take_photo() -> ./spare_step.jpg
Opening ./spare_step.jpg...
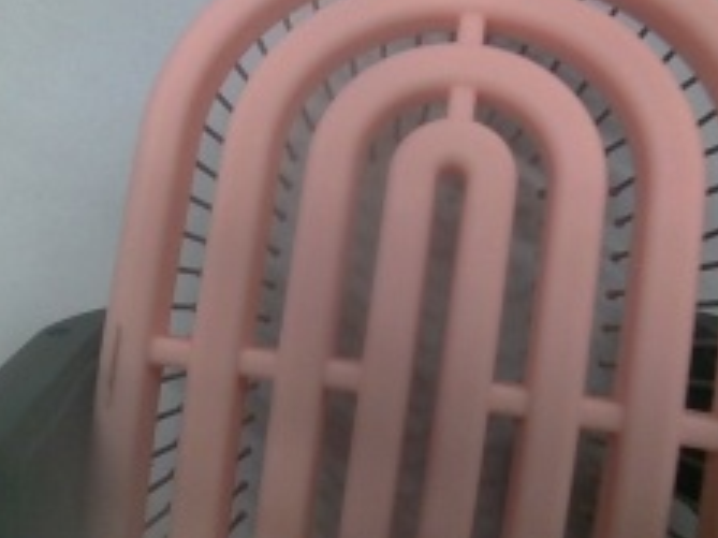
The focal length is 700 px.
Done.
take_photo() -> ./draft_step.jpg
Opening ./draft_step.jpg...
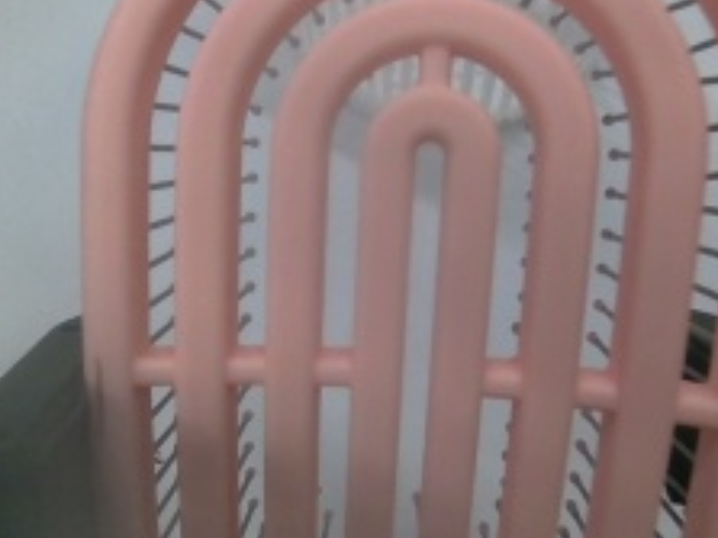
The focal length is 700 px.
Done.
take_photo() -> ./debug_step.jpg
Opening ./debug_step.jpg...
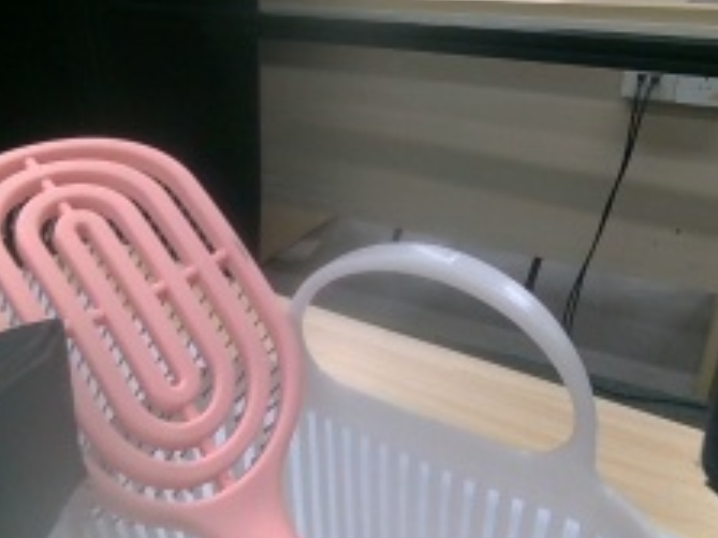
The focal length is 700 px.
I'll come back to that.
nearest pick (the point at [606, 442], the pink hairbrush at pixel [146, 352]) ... the pink hairbrush at pixel [146, 352]
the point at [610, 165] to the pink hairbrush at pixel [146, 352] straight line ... 1271 millimetres
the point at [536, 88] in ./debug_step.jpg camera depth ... 1335 millimetres
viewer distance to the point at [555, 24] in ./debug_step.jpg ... 982 millimetres
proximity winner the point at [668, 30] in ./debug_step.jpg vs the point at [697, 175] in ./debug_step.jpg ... the point at [668, 30] in ./debug_step.jpg
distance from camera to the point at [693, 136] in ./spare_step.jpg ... 68 millimetres
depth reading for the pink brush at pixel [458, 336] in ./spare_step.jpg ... 69 millimetres
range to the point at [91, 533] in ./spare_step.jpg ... 71 millimetres
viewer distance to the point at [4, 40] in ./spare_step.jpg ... 120 millimetres
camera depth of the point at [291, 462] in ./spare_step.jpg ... 68 millimetres
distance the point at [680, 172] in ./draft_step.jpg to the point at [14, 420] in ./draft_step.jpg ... 71 millimetres
